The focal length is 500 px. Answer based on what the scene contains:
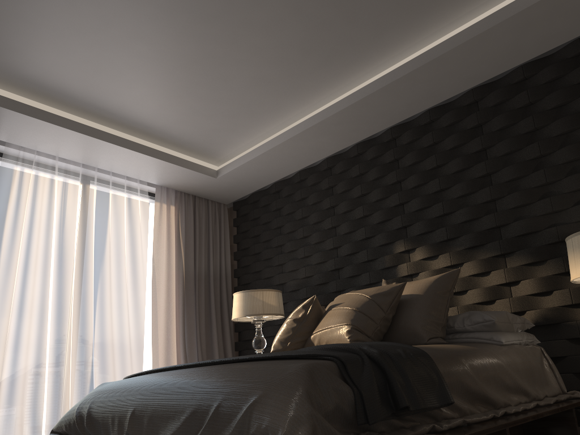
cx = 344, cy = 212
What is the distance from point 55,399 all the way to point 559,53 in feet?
15.1

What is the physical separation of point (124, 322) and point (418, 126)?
317cm

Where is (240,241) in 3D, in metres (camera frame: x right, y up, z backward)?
(-1.19, -0.33, -5.67)

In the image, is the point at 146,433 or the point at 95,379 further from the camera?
the point at 95,379

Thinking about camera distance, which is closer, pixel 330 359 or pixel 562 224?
pixel 330 359

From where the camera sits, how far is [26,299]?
391 centimetres

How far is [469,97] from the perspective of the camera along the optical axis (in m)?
3.81

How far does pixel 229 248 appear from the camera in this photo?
18.9ft

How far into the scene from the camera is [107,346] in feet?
14.3

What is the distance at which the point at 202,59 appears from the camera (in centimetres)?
350

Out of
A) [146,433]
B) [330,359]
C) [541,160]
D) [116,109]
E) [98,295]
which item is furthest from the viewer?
[98,295]

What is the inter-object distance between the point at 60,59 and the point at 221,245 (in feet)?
9.09

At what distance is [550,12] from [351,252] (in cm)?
240

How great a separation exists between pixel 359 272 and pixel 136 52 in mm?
2411

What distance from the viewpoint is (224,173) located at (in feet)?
16.6

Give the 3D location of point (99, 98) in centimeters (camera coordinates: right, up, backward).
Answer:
(-191, 89, -388)

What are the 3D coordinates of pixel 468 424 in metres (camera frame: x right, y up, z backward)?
(0.53, -0.92, -2.15)

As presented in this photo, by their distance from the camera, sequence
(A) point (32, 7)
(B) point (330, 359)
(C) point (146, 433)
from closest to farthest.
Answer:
1. (B) point (330, 359)
2. (C) point (146, 433)
3. (A) point (32, 7)

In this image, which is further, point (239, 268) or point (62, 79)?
point (239, 268)

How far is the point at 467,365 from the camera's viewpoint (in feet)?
7.76

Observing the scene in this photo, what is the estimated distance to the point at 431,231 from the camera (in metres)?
3.88

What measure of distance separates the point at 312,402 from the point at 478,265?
220cm

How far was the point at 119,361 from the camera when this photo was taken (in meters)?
4.46
